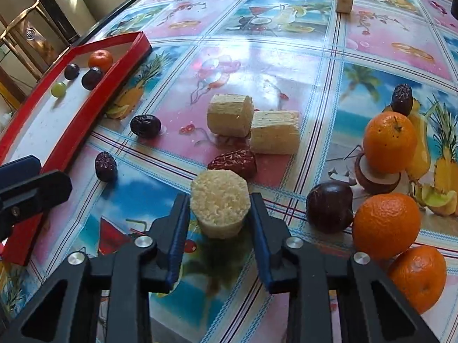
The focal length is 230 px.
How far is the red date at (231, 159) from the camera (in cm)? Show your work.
Actual size ≈ 2.4 cm
Edge pixels: (217, 156), (256, 167)
Apparent size = √((256 - 217)² + (167 - 156)²) = 41 px
Distance = focal length · actual size / apparent size = 230 · 2.4 / 41 = 13.5 cm
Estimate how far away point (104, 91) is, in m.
0.200
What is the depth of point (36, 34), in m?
1.084
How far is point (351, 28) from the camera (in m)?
0.190
